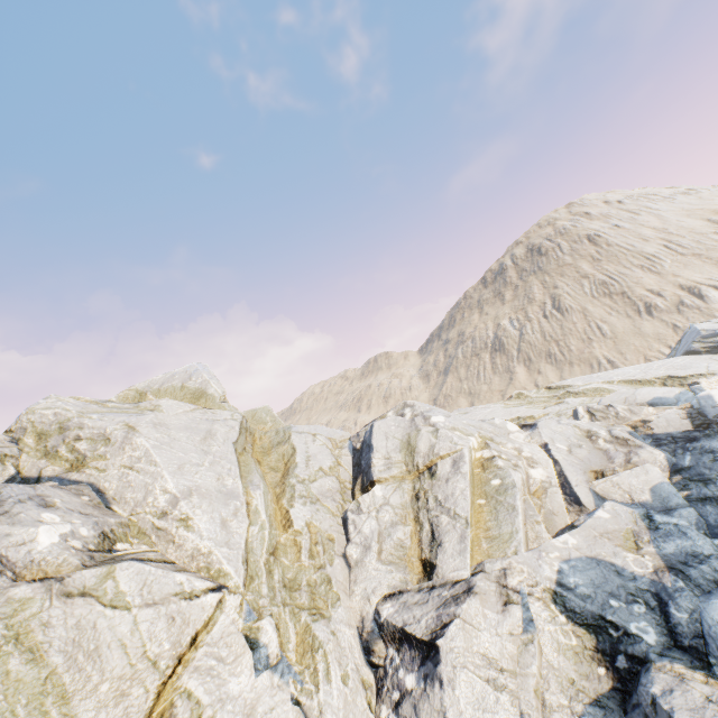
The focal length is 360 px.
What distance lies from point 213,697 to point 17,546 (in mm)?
5215

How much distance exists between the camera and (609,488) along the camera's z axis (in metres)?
12.8

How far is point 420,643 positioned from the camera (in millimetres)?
8320

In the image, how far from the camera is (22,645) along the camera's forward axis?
21.7 feet

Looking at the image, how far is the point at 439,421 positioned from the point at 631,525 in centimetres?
685

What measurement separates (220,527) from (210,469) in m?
2.25

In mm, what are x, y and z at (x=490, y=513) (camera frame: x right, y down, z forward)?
(4082, 4777, 11117)

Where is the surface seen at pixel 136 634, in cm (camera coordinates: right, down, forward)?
(-456, 564, 735)

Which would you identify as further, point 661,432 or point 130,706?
point 661,432

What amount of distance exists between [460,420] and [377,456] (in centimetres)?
415

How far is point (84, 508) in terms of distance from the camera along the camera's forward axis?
949 cm

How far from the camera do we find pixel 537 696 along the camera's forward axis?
718cm

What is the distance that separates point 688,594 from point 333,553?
8788mm

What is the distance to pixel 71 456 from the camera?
36.4 ft

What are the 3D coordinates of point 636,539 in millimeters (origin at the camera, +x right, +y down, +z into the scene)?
(7366, 4777, 9523)

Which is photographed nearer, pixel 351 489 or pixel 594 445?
pixel 351 489

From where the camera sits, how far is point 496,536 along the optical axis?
1035 centimetres

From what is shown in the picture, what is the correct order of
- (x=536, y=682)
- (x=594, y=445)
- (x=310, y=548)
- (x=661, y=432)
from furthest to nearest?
(x=661, y=432)
(x=594, y=445)
(x=310, y=548)
(x=536, y=682)

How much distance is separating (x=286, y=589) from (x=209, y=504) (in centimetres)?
318

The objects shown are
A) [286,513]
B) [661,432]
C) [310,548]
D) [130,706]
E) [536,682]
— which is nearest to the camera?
[130,706]

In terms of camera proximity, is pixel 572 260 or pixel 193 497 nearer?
pixel 193 497

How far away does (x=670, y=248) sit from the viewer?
6481 cm

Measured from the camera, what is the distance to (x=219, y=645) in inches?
307
